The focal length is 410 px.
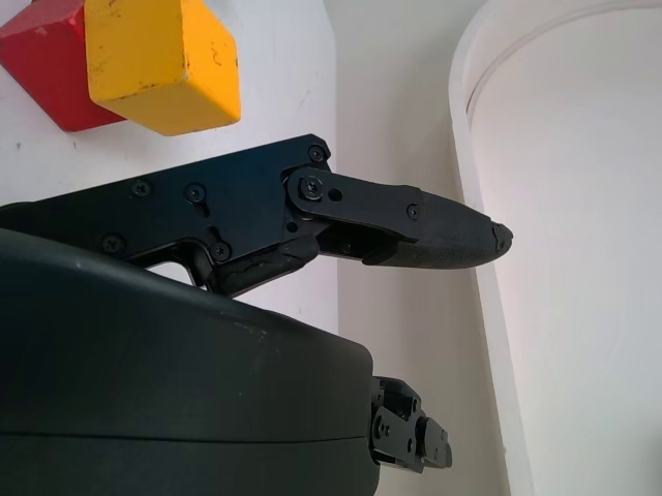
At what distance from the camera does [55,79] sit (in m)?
0.186

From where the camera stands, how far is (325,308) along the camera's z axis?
63.8cm

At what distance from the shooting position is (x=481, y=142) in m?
0.801

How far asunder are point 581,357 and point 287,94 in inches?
22.90

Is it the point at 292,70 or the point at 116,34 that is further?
the point at 292,70

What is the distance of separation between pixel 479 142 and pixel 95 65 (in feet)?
2.473

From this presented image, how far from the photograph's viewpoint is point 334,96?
92.5 cm

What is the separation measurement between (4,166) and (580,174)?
784 mm

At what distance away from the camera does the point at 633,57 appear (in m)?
0.776

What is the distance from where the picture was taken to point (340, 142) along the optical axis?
90.0cm

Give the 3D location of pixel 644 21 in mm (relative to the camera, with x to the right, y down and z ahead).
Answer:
(605, -452, 800)

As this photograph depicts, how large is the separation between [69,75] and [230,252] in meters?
0.167

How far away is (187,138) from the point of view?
335mm

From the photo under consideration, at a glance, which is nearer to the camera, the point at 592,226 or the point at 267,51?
the point at 267,51

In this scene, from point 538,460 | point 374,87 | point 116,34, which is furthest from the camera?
point 374,87

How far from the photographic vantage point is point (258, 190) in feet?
0.276

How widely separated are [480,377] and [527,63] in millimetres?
656

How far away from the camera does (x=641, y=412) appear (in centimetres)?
55.0

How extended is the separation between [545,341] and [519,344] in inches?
1.48

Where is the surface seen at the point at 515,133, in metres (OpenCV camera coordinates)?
(0.341, -0.223, 0.783)

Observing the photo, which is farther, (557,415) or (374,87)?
(374,87)

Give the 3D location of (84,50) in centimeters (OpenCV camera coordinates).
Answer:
(-11.0, -8.6, 17.3)

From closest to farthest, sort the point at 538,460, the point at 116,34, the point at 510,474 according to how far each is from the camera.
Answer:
the point at 116,34
the point at 510,474
the point at 538,460
